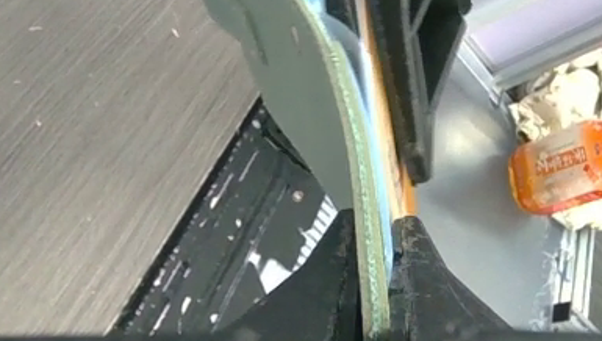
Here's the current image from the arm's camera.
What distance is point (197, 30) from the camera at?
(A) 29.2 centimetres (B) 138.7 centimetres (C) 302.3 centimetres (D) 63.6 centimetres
D

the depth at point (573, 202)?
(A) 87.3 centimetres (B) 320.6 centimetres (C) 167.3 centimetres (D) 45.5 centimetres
A

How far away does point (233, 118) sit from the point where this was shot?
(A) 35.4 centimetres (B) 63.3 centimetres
B

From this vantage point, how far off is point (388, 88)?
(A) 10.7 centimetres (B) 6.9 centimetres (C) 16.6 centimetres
C

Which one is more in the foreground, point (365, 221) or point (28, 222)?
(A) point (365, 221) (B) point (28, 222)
A

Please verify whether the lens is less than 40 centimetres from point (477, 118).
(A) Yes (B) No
B

